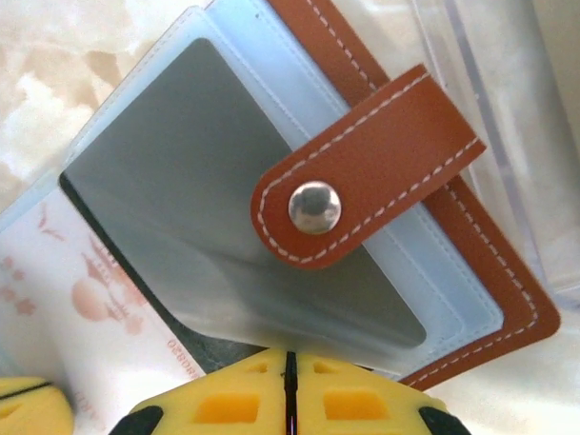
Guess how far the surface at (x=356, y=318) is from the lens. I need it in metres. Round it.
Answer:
0.09 metres
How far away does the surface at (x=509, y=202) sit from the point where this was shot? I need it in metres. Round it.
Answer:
0.09 metres
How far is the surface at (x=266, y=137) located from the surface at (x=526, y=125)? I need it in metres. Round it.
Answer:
0.06 metres
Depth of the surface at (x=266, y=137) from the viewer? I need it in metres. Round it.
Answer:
0.08 metres
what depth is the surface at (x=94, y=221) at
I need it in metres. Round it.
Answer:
0.10 metres
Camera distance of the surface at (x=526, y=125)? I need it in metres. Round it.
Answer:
0.09 metres
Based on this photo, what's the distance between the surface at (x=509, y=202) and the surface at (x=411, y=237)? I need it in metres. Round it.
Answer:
0.03 metres
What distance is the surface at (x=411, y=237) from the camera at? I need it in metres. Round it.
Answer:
0.08 metres
